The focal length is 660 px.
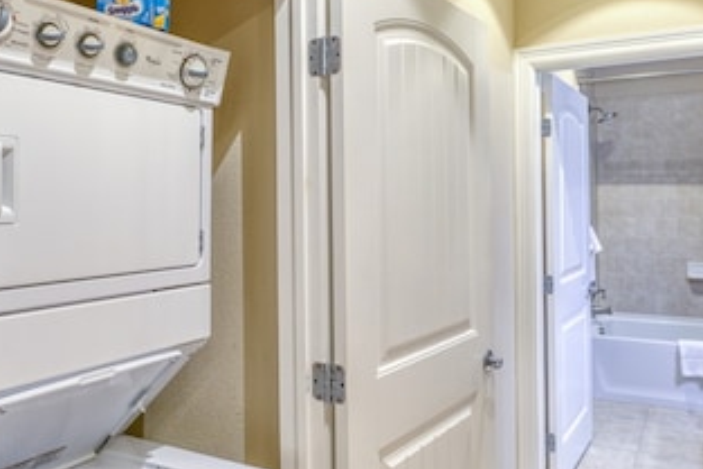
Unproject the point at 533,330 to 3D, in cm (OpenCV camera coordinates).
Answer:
(79, 41, 288)

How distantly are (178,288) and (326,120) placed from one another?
0.48 m

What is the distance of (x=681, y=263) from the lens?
4.83 m

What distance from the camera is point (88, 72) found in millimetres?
1118

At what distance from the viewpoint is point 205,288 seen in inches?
55.0

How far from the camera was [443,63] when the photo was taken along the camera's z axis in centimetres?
186

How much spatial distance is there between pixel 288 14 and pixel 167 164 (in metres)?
0.44

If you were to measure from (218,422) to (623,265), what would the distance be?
4201 mm

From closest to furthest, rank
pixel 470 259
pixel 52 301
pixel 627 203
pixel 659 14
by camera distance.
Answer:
pixel 52 301 → pixel 470 259 → pixel 659 14 → pixel 627 203

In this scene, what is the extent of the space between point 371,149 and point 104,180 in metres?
0.61

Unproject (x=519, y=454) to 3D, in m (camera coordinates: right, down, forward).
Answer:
(0.74, 0.96, 2.95)

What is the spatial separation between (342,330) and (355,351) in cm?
6

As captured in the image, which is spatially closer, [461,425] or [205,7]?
[205,7]

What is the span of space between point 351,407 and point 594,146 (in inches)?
166

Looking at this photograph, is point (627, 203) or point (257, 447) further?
point (627, 203)

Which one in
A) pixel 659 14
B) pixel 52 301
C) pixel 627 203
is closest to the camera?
pixel 52 301

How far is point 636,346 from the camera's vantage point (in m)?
4.48

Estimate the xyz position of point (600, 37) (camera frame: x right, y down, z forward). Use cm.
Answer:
(103, -82, 265)

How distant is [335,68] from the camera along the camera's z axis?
4.70 ft

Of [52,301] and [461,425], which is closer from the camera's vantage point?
[52,301]

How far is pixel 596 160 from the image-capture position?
509 centimetres

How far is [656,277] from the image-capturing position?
4.91 metres

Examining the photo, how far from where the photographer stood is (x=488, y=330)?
2173 millimetres
